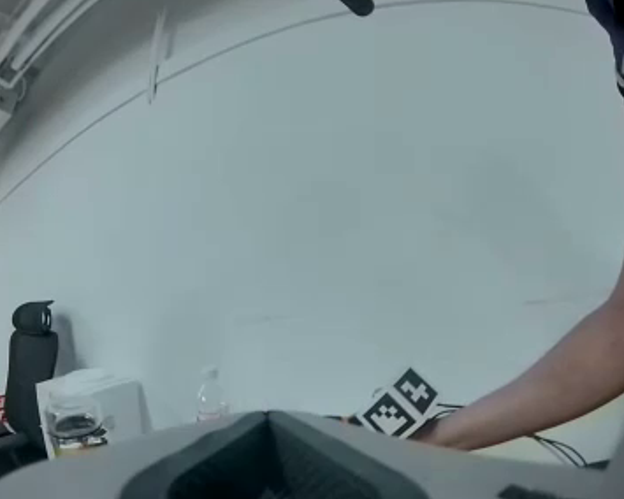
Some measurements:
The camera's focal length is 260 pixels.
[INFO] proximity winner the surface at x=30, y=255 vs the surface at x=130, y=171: The surface at x=130, y=171.
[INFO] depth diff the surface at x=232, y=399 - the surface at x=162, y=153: -22.6 cm.
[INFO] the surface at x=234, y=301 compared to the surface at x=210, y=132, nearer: The surface at x=234, y=301.
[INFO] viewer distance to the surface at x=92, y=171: 104.9 cm.
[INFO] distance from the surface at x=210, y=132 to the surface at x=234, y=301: 62.1 cm.
